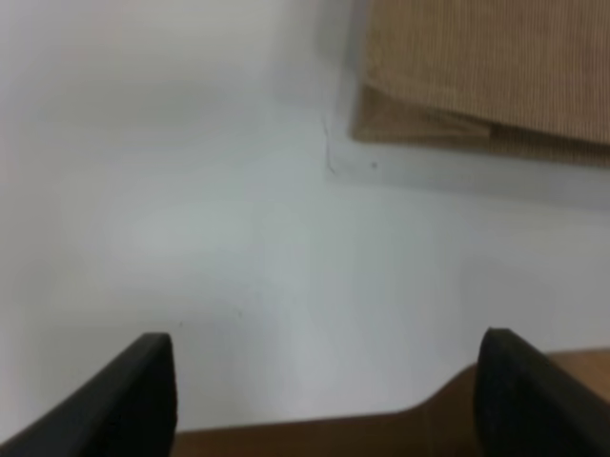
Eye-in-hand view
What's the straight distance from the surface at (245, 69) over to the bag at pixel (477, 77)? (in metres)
Best guess: 0.143 m.
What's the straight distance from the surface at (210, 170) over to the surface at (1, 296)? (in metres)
Best guess: 0.135 m.
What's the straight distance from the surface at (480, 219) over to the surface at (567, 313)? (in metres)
Best guess: 0.072 m.
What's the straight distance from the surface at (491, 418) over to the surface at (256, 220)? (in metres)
Best guess: 0.240 m.
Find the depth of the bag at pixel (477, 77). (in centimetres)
I'd estimate 32.0 cm.
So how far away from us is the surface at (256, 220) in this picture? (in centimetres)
34.2 cm, roughly.
